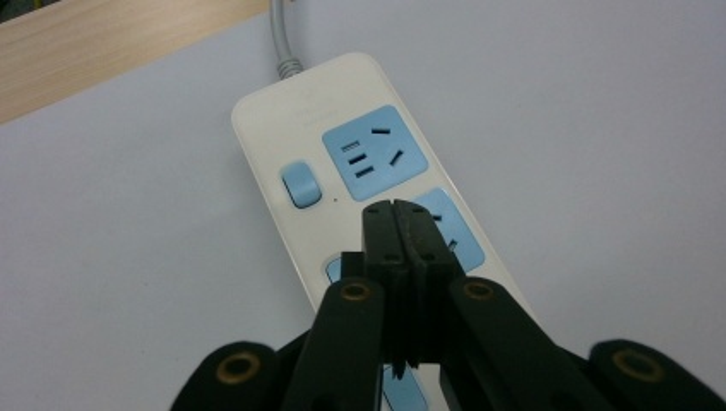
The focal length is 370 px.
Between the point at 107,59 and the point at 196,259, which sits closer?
the point at 196,259

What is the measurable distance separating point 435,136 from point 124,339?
6.72 inches

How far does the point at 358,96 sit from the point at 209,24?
0.464 ft

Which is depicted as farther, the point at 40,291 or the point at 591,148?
the point at 591,148

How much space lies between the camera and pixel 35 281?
0.166 metres

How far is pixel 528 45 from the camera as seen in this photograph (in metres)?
0.209

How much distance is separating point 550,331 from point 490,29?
0.537ft

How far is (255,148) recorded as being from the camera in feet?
0.504

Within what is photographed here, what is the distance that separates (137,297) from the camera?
0.164 m

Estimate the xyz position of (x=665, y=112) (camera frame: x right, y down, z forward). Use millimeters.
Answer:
(161, -50, 197)

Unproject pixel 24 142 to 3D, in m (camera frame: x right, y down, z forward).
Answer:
(-0.172, -0.032, 0.188)

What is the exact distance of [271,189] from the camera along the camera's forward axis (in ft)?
0.486

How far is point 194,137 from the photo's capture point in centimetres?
18.8

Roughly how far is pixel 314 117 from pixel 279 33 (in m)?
0.062

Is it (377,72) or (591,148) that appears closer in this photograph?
(377,72)

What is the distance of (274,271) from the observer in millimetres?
167

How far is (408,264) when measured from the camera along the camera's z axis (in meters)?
0.078

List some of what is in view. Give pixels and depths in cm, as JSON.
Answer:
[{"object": "blue socket", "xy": [375, 154], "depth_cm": 15.1}, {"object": "blue rocker switch", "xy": [300, 184], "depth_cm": 14.6}, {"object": "strip", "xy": [329, 103], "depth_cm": 16.0}]
